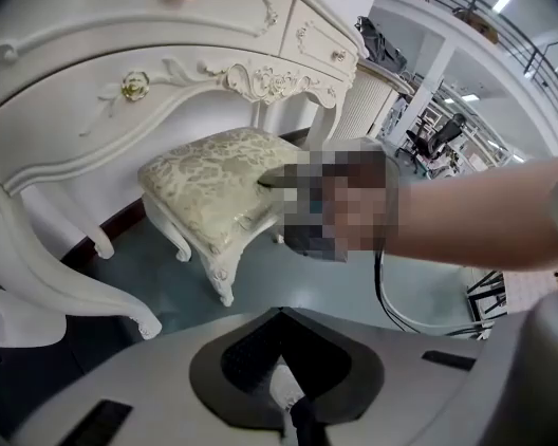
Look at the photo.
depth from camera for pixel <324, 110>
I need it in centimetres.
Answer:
Depth: 58.4 cm.
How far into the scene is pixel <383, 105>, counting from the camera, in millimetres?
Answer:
Pixel <383, 105> sits about 661 mm away.
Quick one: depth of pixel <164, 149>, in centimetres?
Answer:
It's roughly 54.4 cm from the lens.
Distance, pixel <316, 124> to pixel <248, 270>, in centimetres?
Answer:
Best guess: 74.1 cm.
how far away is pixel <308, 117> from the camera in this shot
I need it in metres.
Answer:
Approximately 1.275 m.
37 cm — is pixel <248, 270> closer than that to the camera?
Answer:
no
